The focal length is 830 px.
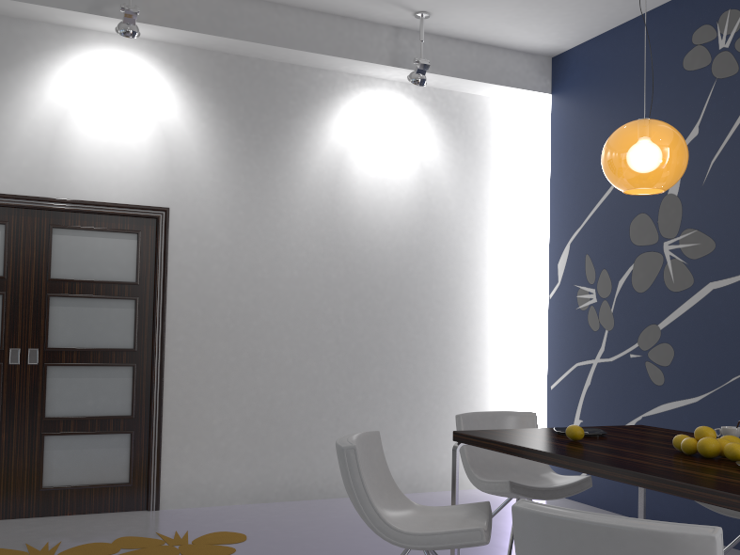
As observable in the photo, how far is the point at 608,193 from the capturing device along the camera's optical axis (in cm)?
607

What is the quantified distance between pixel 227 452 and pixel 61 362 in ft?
4.18

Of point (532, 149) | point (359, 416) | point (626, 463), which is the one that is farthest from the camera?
point (532, 149)

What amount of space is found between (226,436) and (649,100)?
3752 millimetres

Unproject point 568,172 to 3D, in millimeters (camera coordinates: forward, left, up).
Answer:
(6522, -1552, 818)

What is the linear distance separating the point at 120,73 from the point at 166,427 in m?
2.41

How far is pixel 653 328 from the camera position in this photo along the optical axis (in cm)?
557

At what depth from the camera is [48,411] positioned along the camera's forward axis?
5.42m

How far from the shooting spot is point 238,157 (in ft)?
19.7

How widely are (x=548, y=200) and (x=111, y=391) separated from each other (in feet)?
12.6

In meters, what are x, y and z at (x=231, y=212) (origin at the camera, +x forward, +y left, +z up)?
(5.95, 0.98, 0.46)

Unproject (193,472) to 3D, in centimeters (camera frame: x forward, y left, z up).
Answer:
(574, 122, -135)

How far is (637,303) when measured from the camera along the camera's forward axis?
18.8 ft

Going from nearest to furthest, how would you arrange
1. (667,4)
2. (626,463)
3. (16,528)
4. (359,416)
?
(626,463), (16,528), (667,4), (359,416)

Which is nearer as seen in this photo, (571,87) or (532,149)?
(571,87)

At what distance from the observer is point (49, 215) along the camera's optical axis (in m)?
5.47

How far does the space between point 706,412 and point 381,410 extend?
2354mm

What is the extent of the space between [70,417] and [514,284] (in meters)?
3.58

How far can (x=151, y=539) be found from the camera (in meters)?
4.82

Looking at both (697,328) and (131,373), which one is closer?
(697,328)

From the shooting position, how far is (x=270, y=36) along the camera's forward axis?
5.83m

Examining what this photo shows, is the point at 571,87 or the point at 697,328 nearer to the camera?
the point at 697,328

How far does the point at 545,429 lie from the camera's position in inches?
156
